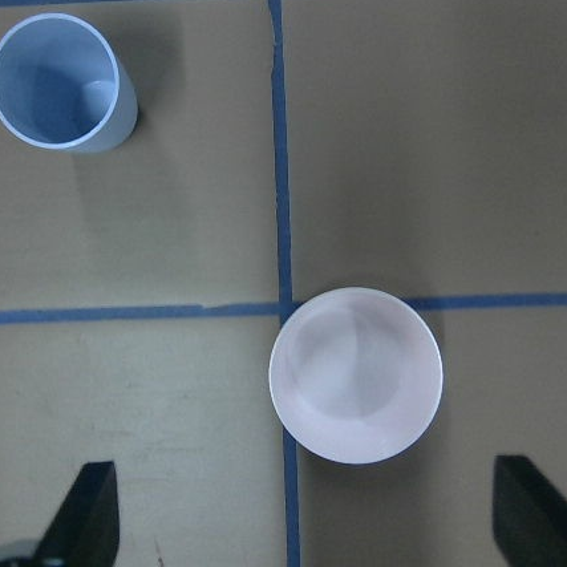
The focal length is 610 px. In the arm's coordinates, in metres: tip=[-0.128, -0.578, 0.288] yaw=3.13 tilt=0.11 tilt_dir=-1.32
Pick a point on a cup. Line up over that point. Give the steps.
Cup: pixel (61, 92)
Spot straight below the gripper: (281, 327)
Gap right in the picture ≈ -0.158 m
Gap up in the picture ≈ 0.171 m
Picture right, in the arm's axes = (cos(yaw), sin(yaw)) = (cos(3.13), sin(3.13)) = (-1.000, 0.012)
Picture up, in the arm's axes = (-sin(yaw), cos(yaw)) = (-0.012, -1.000)
Move = gap right × picture right + gap up × picture up = -0.158 × (-1.000, 0.012) + 0.171 × (-0.012, -1.000) = (0.156, -0.173) m
Goal = tip + move = (-0.128, -0.578) + (0.156, -0.173) = (0.028, -0.751) m
Distance to move = √(0.156² + (-0.173)²) = 0.233 m
Lined up to begin with (within 0.02 m)? 0.233 ≥ 0.02, so no
